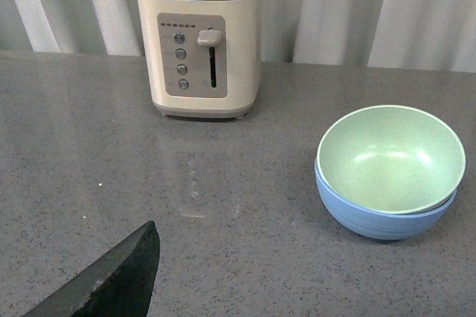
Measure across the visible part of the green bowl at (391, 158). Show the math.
Actual size ≈ 13.0 cm
Edges: (322, 141), (461, 176)
Size in pixels = √((461 - 322)² + (176 - 141)²) = 143 px
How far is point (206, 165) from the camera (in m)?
0.460
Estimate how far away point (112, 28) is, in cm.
74.2
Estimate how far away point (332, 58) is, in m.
0.776
